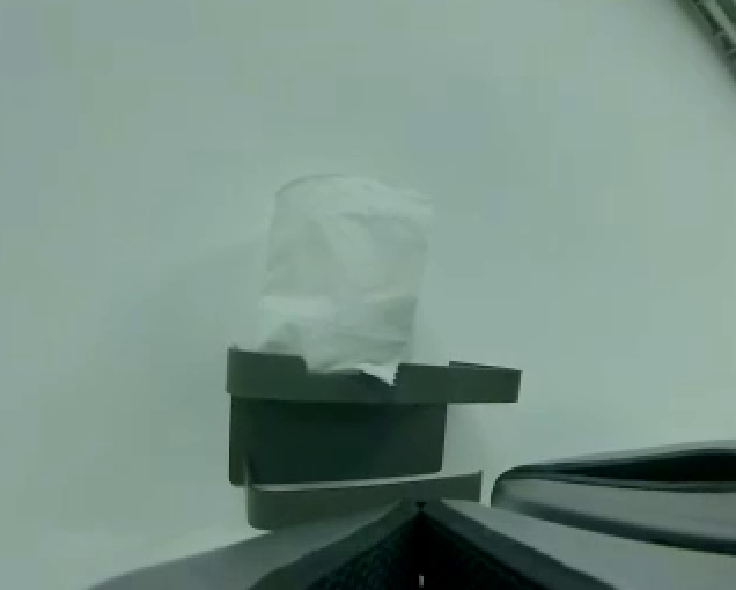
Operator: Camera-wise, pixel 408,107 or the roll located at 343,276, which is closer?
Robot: The roll located at 343,276.
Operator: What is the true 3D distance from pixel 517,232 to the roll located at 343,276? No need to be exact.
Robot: Around 241 mm.
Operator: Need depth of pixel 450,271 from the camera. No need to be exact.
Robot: Around 297 mm.
